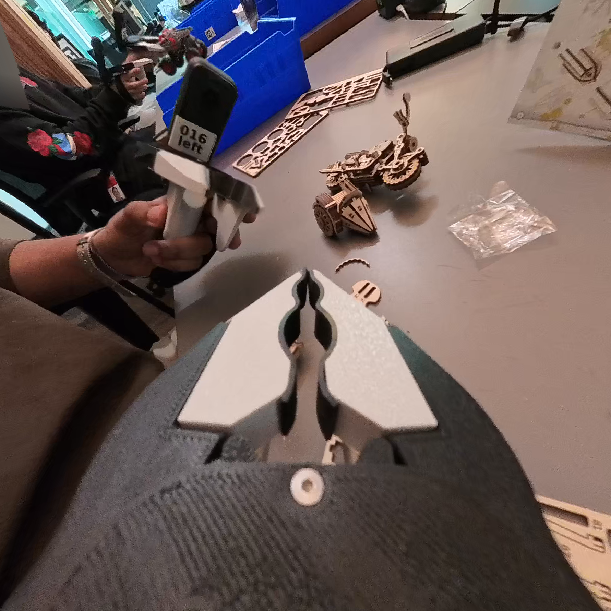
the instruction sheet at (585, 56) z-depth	19.5 cm
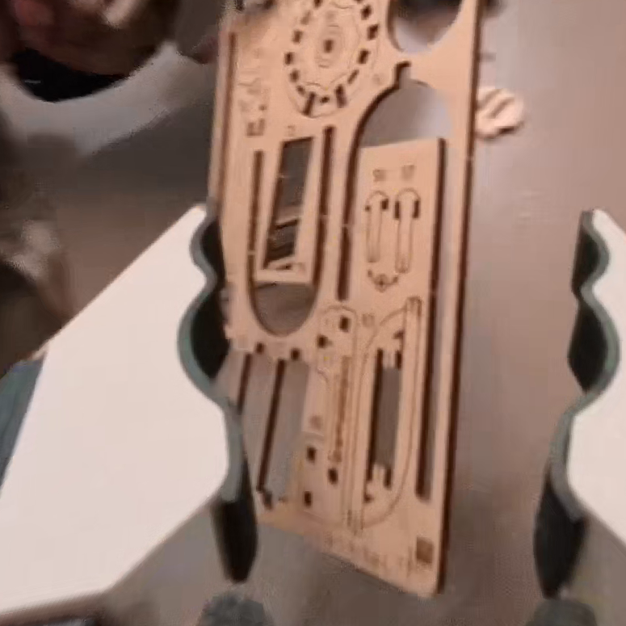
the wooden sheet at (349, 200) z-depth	14.5 cm
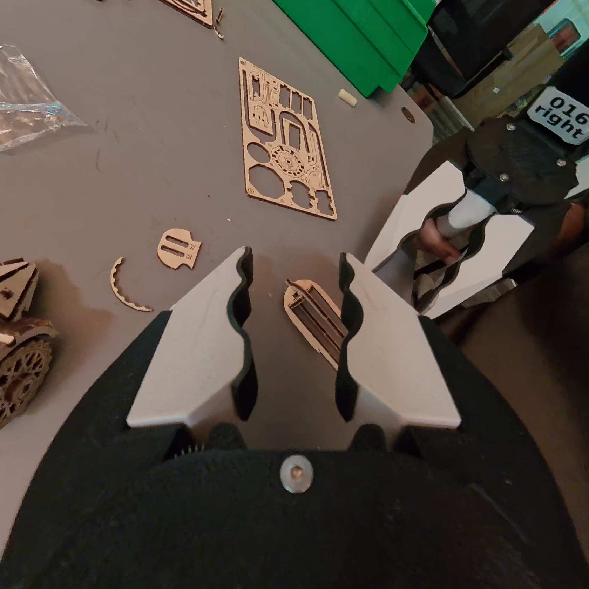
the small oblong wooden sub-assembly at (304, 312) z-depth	20.6 cm
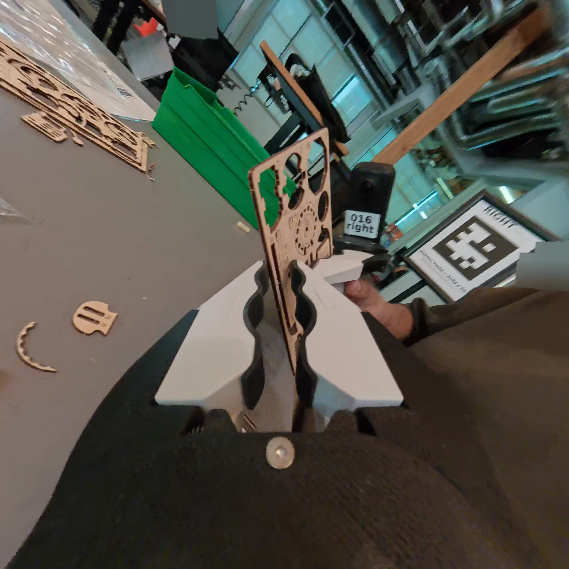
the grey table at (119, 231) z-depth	23.6 cm
